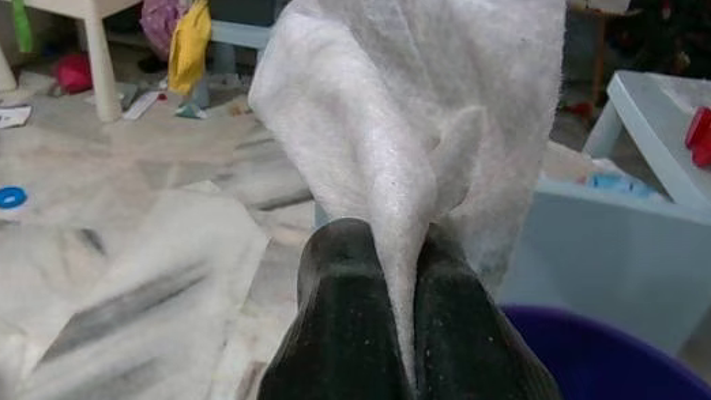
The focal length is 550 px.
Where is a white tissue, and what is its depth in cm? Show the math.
Position in the image: (406, 85)
Edges: (323, 205), (560, 68)
Apparent size = √((560 - 323)² + (205 - 68)²) = 274 px
Physical size ≈ 4.9 cm
Distance from the camera = focal length · physical size / apparent size = 550 · 4.9 / 274 = 9.8 cm
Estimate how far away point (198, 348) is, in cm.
105.6
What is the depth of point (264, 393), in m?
0.063
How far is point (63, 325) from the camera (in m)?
1.069
